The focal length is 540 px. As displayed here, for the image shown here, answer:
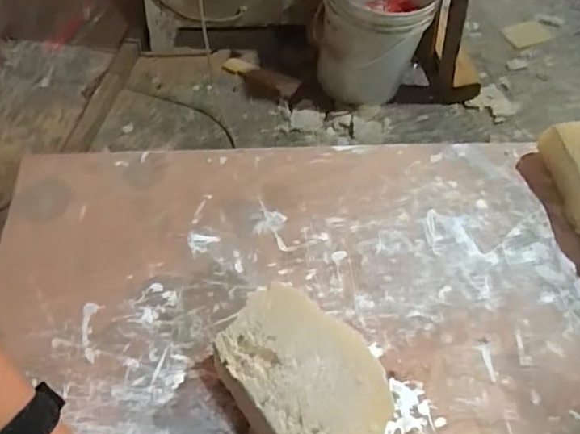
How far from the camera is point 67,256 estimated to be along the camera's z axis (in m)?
0.547

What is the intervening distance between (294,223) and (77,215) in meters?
0.240

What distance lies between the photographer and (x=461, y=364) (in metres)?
0.537

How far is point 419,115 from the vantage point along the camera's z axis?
5.479 ft

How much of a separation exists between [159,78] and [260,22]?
369 mm

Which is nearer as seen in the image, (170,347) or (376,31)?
(170,347)

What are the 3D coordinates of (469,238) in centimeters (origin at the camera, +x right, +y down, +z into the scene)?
(18.8, 2.0, 60.7)

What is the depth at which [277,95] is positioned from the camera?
167.1 cm

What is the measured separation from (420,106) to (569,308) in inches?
47.38

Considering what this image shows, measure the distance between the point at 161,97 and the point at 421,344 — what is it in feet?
4.362

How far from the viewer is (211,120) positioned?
1603mm

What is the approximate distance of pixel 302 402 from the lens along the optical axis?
0.421 metres

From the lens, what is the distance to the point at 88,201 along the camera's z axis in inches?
22.95

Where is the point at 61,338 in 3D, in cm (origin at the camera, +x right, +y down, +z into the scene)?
(-21.6, 11.4, 49.8)

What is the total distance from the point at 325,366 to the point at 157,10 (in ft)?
4.891

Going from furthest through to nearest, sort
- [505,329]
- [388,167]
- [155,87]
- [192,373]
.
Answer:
[155,87], [388,167], [505,329], [192,373]

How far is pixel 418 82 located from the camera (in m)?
1.788

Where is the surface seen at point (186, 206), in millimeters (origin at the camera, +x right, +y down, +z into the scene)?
(-116, -12, 583)

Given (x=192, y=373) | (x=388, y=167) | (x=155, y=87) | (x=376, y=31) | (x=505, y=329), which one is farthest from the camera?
(x=155, y=87)

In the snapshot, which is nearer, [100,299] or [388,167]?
[100,299]

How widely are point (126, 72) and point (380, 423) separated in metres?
1.500

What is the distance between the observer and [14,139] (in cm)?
145.4

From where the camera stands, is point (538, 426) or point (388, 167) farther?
point (388, 167)
